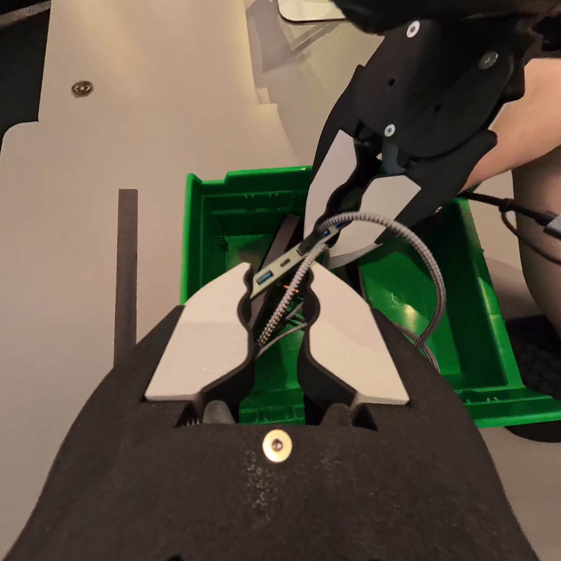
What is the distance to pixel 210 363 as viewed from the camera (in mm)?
71

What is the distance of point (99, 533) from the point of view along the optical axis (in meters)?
0.04

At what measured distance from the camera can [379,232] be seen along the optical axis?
0.498ft

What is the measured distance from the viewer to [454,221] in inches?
10.44

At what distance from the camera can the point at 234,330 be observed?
0.08m

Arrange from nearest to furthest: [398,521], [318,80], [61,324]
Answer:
[398,521] → [61,324] → [318,80]

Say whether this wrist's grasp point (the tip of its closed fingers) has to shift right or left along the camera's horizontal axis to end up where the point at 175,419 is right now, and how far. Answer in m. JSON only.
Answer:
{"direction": "left", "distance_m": 0.025}

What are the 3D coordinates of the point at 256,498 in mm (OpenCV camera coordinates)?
(-4, 39, 42)

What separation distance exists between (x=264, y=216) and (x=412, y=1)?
0.678 ft

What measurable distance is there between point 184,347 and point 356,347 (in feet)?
0.18

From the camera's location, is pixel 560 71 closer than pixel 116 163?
Yes

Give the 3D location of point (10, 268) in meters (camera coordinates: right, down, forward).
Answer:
(-0.320, -0.015, 0.280)

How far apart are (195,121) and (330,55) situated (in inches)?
10.95

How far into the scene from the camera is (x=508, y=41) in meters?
0.10

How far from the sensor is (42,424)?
242 mm

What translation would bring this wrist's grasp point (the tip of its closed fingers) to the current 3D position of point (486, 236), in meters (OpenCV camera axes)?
(0.273, -0.049, 0.167)

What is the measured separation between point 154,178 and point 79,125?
14.0 cm

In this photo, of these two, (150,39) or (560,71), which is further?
(150,39)

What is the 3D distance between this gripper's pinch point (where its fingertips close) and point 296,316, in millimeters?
129

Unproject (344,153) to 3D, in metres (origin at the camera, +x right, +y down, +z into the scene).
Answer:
(0.043, -0.085, 0.157)

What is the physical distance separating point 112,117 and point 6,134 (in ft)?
0.46

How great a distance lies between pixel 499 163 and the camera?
137mm

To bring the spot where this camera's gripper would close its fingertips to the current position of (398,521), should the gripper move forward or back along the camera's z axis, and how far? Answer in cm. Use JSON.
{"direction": "back", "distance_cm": 10.4}

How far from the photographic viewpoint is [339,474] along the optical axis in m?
0.04

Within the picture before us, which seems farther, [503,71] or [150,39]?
[150,39]

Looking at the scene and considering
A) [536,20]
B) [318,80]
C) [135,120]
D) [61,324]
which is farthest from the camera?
[318,80]

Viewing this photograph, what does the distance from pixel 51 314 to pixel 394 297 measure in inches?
15.74
